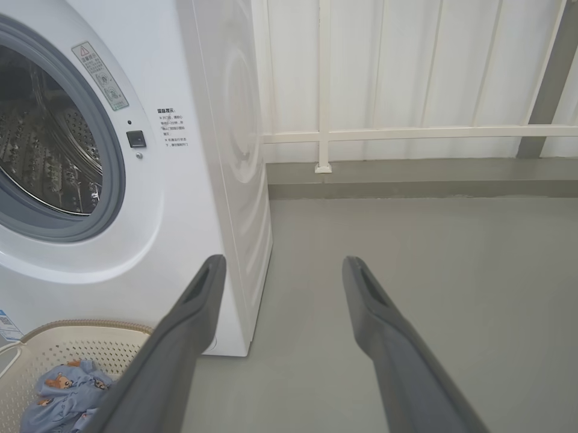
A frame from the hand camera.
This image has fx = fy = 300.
### Given the surface at (398, 234) and the surface at (353, 122), return the one closer to the camera.
Pretty sure it's the surface at (398, 234).

### If you stretched a string from the surface at (353, 122) straight to the surface at (546, 138), how long would it be? Round it.
About 0.79 m apart.

### For the surface at (546, 138) and the surface at (509, 317), whose distance to the camera is larger?
The surface at (546, 138) is more distant.

